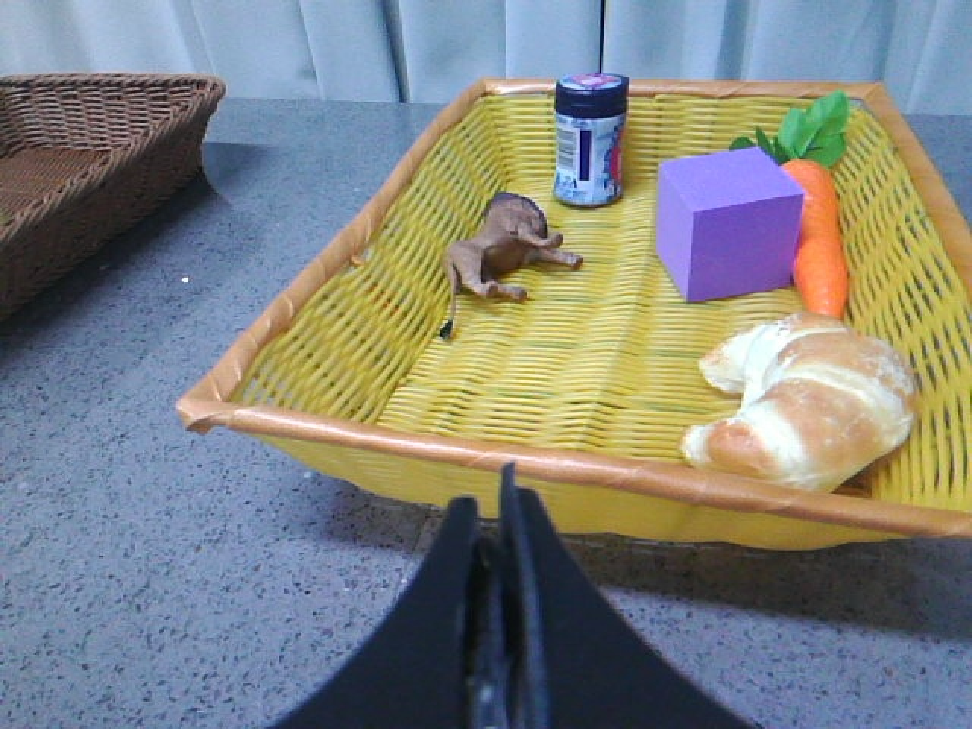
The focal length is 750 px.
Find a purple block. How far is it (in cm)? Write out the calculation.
Location: (726, 216)
Opposite edges: (657, 234), (801, 212)
Apparent span = √((801 - 657)² + (234 - 212)²) = 146 px
Actual span ≈ 8.1 cm
Distance = focal length · actual span / apparent span = 750 · 8.1 / 146 = 41.6 cm
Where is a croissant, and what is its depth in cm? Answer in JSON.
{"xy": [828, 391], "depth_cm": 27.7}
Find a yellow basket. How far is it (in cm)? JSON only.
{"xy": [574, 383], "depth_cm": 36.6}
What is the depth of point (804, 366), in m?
0.288
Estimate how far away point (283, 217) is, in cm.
55.6
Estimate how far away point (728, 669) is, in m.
0.260
